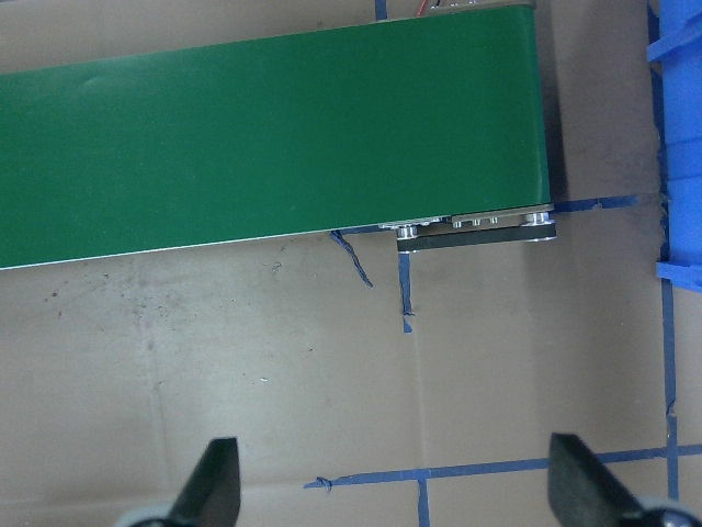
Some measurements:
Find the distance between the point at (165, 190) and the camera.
Its depth is about 40 cm.
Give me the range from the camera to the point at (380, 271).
The depth is 47 cm.
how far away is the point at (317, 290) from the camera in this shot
Approximately 47 cm.
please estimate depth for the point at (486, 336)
That's 47 cm.
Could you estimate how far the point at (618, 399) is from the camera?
Roughly 48 cm.
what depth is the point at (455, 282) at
Roughly 47 cm.
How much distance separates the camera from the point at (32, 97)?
Approximately 39 cm.
